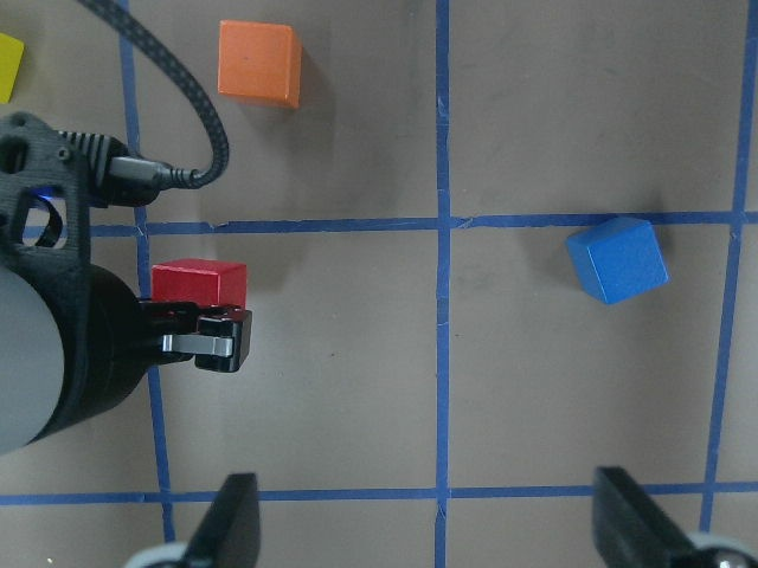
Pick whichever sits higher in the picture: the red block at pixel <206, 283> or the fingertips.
the red block at pixel <206, 283>
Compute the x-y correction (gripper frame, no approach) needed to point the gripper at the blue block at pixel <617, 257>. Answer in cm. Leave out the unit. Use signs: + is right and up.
15.8, 5.5
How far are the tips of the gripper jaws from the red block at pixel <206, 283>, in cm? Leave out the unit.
23.0
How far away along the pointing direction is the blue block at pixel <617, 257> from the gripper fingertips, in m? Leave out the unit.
0.243
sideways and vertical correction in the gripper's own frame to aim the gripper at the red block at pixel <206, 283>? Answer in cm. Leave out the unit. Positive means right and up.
-12.3, 4.1
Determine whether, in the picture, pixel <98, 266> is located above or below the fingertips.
above
